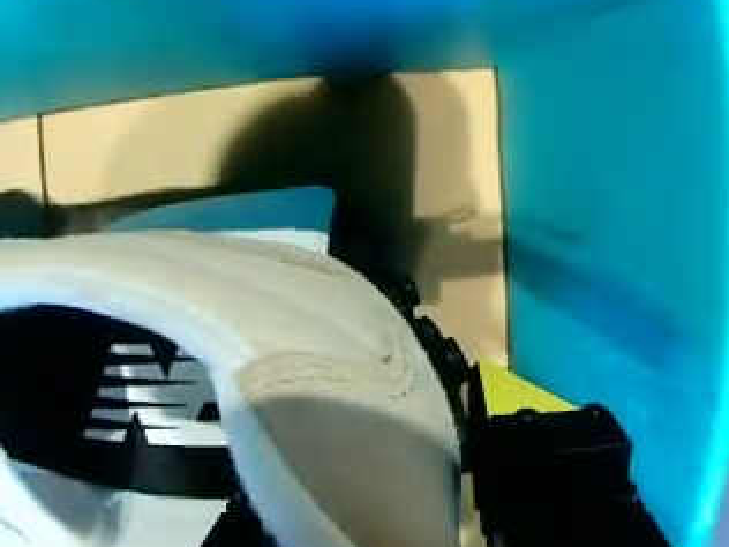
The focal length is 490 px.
Operator: Please give distance of the spot at pixel (x=409, y=111) from the open teal cardboard shoebox at (x=619, y=160).
(a) 7 centimetres
(b) 10 centimetres
Robot: (b) 10 centimetres
Operator: Find the real distance, not the image one, between the spot at pixel (x=594, y=3) and the spot at pixel (x=178, y=128).
(a) 16 centimetres
(b) 96 centimetres
(c) 53 centimetres
(d) 30 centimetres
Robot: (a) 16 centimetres
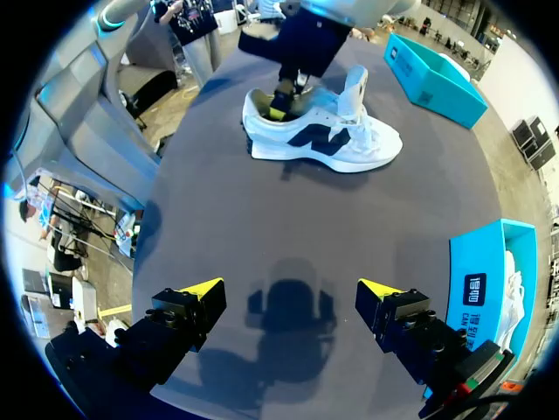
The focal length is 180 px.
Operator: Please give distance of the spot at pixel (x=249, y=286) from the dark side logo at (x=323, y=137).
(a) 14 centimetres
(b) 7 centimetres
(c) 26 centimetres
Robot: (c) 26 centimetres
Operator: Find the real distance, not the image one, between the spot at pixel (x=392, y=172) and the spot at pixel (x=381, y=269).
(a) 82 centimetres
(b) 9 centimetres
(c) 39 centimetres
(d) 19 centimetres
Robot: (d) 19 centimetres
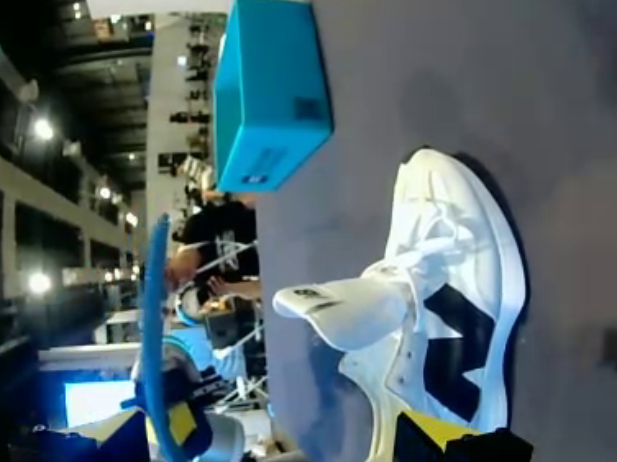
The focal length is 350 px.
Operator: Please give distance of the shoe at (x=447, y=305) from the spot at pixel (x=371, y=436).
(a) 52 centimetres
(b) 31 centimetres
Robot: (b) 31 centimetres
Operator: Find the real distance, not the image one, between the spot at pixel (x=171, y=31) and the spot at pixel (x=391, y=159).
(a) 440 centimetres
(b) 135 centimetres
(c) 793 centimetres
(d) 244 centimetres
Robot: (c) 793 centimetres
